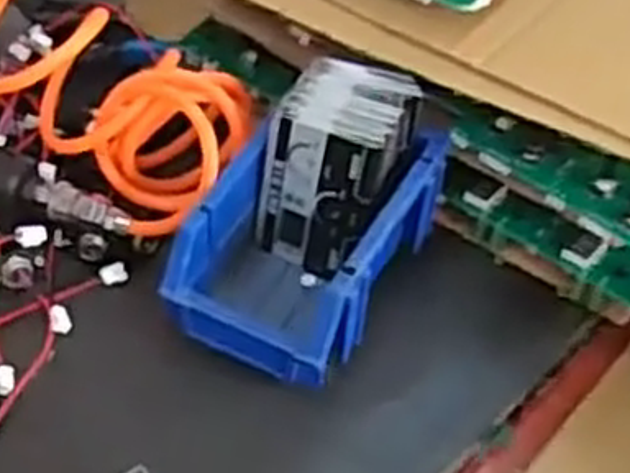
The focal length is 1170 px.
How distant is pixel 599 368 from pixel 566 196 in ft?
0.359

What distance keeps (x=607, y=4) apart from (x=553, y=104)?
91 mm

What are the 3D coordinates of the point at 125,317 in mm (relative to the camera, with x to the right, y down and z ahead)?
(-111, 48, 683)

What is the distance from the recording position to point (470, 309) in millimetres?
704

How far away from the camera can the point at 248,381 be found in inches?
26.00

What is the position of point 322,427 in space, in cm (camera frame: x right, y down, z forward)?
(0.3, 10.3, 64.0)

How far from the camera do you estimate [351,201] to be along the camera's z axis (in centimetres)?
66.7

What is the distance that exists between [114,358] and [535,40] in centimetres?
29.6

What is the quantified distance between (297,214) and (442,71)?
11.2cm

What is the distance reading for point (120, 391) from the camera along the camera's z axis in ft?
2.136

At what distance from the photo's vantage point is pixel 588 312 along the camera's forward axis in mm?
713

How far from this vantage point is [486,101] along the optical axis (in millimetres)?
669

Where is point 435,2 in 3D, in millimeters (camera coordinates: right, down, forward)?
(66, -133, 698)

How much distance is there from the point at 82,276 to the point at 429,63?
0.235 meters

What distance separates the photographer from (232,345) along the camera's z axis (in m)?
0.649

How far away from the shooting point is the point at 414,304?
2.296 feet

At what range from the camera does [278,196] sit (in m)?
0.686
